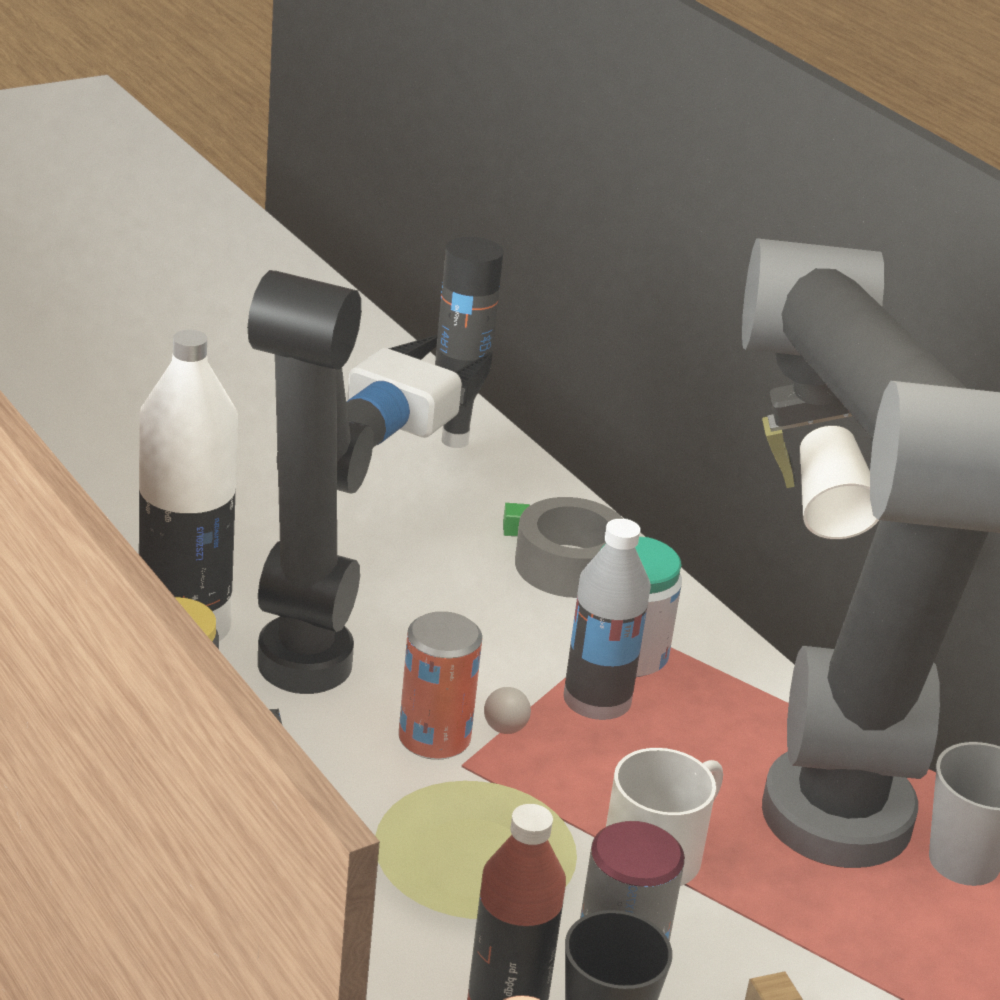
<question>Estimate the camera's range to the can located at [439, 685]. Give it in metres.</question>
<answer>Roughly 1.86 m from the viewpoint.</answer>
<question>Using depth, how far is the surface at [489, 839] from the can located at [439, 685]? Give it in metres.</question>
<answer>About 0.14 m.</answer>
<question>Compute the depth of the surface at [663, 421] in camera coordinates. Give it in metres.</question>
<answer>2.65 m, roughly.</answer>
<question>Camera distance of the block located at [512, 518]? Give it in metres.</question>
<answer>The camera is 2.21 m from the block located at [512, 518].</answer>
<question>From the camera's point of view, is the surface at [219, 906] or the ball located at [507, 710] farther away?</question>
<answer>The ball located at [507, 710] lies farther out.</answer>
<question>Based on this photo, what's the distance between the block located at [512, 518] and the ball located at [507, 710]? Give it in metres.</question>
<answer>Just about 0.34 m.</answer>
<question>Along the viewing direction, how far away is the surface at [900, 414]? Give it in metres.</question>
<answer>Its depth is about 1.51 m.</answer>
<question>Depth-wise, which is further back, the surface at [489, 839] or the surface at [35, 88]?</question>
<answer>Looks like the surface at [35, 88].</answer>
